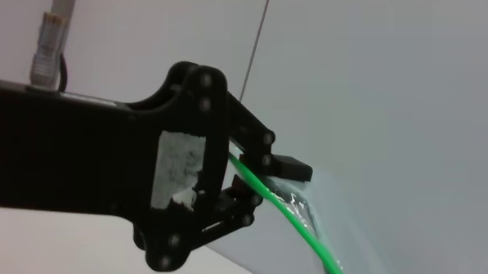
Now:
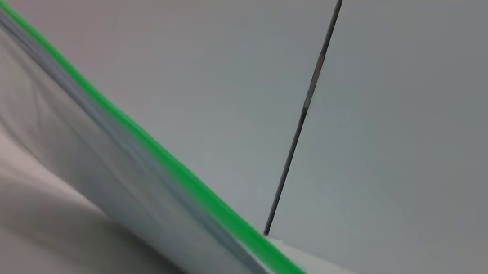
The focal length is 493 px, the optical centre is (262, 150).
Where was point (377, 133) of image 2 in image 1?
out of view
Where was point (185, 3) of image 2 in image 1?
[461, 170]
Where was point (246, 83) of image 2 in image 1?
out of view
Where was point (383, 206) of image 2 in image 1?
out of view
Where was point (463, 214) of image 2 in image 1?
out of view
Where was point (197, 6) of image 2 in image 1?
[474, 173]
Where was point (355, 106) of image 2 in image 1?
out of view
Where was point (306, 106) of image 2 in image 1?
out of view
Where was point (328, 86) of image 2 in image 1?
out of view
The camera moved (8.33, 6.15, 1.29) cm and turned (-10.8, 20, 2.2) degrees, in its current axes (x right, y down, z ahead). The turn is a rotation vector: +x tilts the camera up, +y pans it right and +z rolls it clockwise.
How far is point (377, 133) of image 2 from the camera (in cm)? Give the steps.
In image 1: out of view, so can't triangulate
Estimated depth: about 41.7 cm
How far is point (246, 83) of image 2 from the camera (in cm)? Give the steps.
In image 1: out of view, so can't triangulate
Estimated depth: about 44.6 cm
